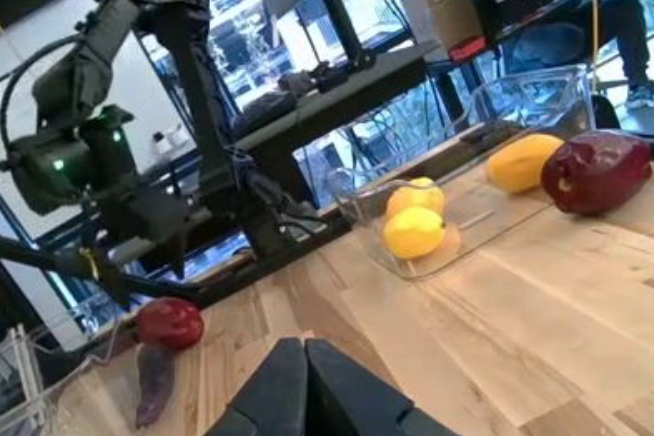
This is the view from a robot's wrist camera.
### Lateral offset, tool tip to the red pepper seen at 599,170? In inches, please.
10.7 inches right.

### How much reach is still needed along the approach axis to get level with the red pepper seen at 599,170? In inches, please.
13.8 inches.

